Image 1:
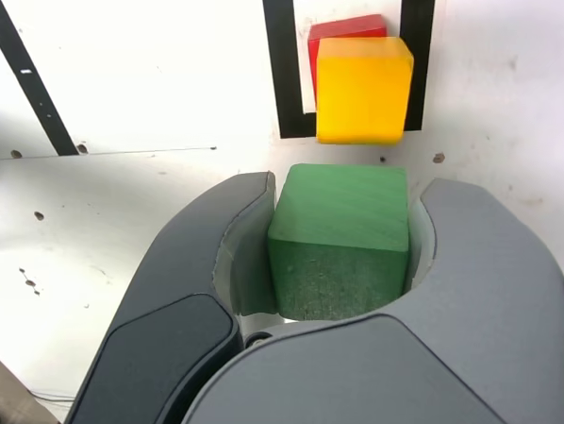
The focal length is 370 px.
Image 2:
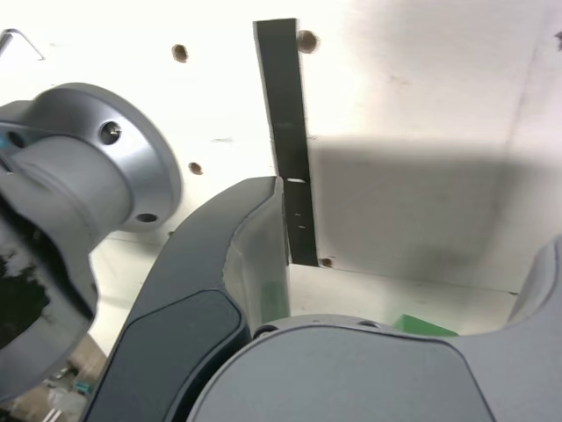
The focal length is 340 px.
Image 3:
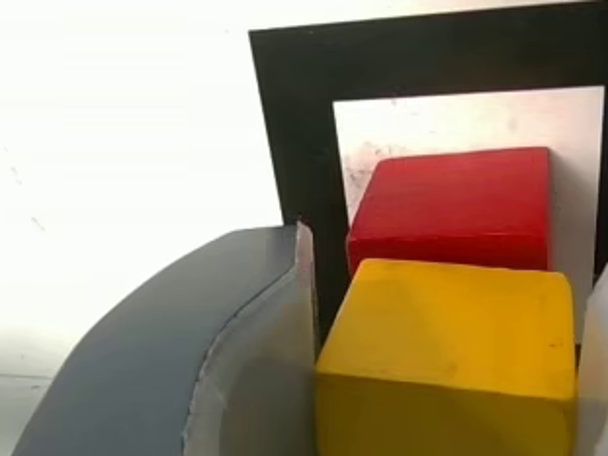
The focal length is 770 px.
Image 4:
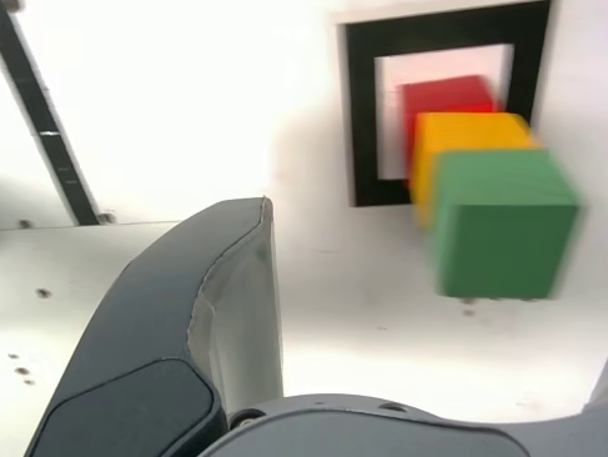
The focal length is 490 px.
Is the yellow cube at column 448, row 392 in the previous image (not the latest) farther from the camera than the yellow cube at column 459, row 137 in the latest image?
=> No
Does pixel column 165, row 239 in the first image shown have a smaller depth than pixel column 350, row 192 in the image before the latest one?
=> Yes
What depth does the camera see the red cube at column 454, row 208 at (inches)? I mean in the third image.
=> 6.4 inches
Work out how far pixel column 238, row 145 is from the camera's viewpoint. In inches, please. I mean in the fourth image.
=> 11.3 inches
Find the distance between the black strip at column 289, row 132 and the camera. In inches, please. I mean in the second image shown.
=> 7.0 inches
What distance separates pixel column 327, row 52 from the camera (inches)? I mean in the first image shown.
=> 6.3 inches
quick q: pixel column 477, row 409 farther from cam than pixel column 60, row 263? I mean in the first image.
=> No
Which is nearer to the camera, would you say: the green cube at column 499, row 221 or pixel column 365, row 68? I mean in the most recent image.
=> The green cube at column 499, row 221
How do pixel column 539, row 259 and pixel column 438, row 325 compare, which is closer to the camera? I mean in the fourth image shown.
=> Pixel column 539, row 259
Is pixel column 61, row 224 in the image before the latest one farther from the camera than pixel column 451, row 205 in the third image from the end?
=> Yes
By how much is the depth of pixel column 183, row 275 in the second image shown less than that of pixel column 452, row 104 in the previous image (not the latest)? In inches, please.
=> 4.0 inches
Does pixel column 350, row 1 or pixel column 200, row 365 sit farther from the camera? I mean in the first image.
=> Pixel column 350, row 1
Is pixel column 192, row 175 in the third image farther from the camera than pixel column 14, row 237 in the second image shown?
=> Yes
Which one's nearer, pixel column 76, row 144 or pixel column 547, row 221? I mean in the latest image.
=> Pixel column 547, row 221
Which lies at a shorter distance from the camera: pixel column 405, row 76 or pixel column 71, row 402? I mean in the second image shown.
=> Pixel column 405, row 76
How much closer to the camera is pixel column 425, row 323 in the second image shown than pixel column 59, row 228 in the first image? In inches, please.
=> 4.6 inches
